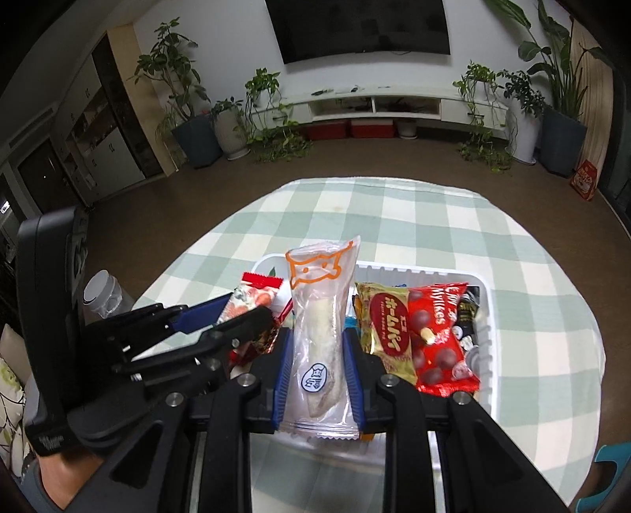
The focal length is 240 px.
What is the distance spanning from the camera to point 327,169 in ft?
4.88

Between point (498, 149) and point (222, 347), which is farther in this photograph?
point (498, 149)

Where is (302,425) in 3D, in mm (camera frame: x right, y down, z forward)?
(-7, 72, 100)

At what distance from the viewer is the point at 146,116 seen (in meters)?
1.82

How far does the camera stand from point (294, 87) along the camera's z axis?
165.1 centimetres

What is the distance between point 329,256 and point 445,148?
1869 millimetres

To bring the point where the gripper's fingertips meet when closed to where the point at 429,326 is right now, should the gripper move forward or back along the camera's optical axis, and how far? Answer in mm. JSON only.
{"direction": "forward", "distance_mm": 34}

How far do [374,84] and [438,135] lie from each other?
678mm

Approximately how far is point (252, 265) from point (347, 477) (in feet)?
0.95

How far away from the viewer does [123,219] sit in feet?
6.58

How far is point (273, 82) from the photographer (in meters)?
1.50

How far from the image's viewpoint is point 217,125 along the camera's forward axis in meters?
1.72

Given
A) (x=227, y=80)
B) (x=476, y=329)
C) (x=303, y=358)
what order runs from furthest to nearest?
(x=227, y=80)
(x=476, y=329)
(x=303, y=358)

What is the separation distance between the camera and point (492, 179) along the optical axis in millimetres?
1140

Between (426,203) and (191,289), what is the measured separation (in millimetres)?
394

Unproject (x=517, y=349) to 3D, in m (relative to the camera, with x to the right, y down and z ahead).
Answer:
(0.216, 0.080, 0.184)

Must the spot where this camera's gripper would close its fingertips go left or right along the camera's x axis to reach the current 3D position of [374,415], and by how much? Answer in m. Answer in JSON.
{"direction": "right", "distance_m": 0.017}

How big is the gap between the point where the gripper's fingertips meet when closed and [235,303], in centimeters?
7.1

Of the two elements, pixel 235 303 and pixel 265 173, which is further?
pixel 265 173

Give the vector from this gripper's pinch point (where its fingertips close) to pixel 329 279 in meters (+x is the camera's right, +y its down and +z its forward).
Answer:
(0.006, -0.034, 0.000)

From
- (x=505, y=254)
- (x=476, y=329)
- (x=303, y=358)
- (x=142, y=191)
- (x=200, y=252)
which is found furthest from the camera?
(x=142, y=191)

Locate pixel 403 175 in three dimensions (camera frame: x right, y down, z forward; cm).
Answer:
(51.4, -58.5, 128.5)

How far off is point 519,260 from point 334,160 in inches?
59.75

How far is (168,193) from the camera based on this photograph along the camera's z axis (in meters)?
1.97

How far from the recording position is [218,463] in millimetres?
42

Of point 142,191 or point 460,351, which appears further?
point 142,191

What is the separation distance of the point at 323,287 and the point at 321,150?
1840 mm
